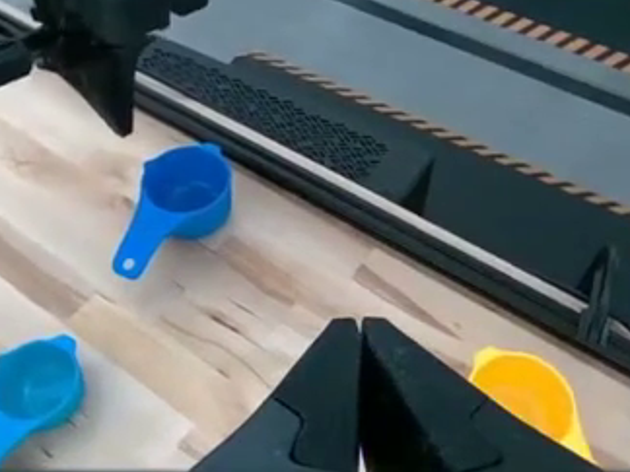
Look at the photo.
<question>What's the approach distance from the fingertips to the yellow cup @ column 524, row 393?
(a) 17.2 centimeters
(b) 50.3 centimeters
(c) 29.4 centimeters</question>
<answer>(c) 29.4 centimeters</answer>
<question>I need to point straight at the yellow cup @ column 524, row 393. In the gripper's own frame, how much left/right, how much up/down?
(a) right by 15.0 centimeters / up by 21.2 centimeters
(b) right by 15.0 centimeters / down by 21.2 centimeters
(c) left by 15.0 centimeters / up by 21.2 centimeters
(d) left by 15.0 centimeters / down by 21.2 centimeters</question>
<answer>(b) right by 15.0 centimeters / down by 21.2 centimeters</answer>
